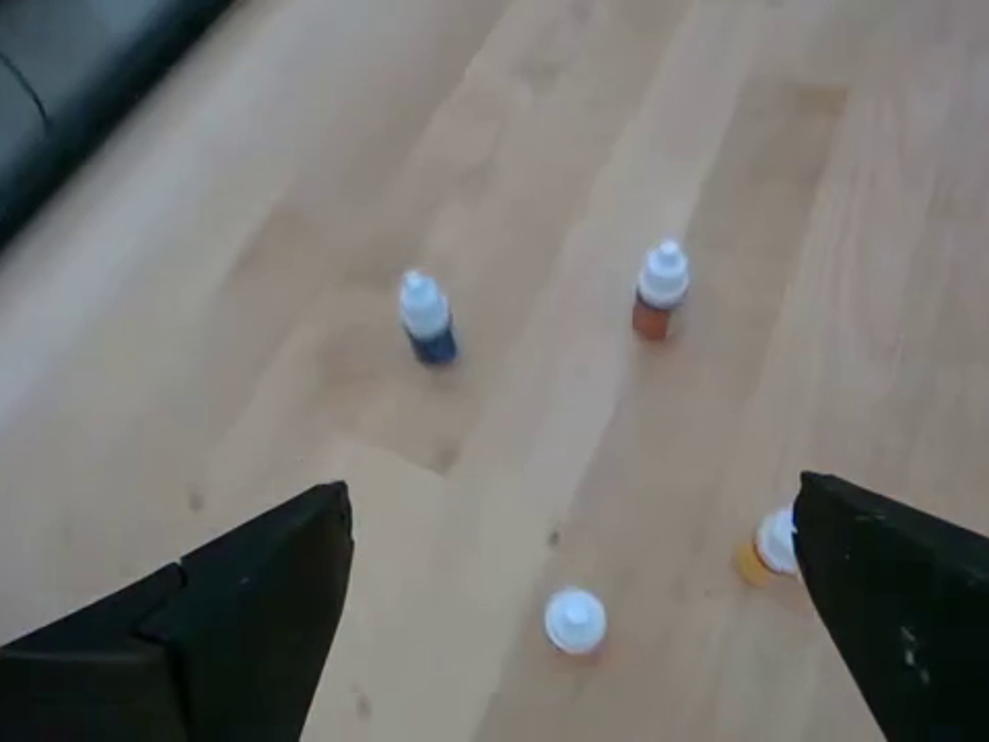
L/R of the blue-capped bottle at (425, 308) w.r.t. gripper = left
